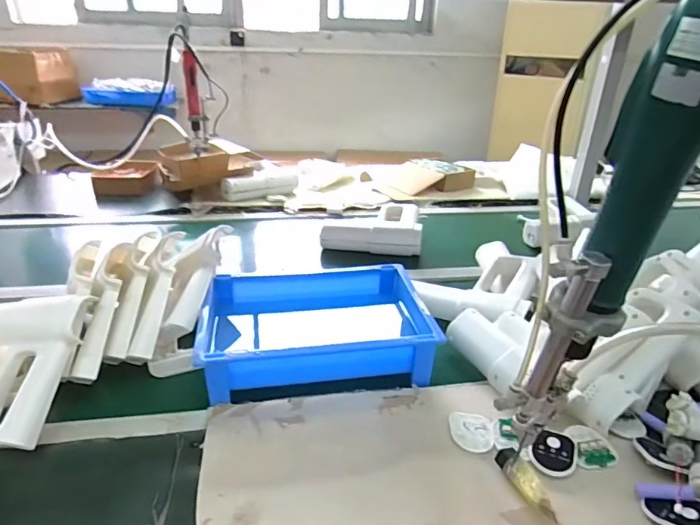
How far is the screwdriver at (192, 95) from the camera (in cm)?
127.4
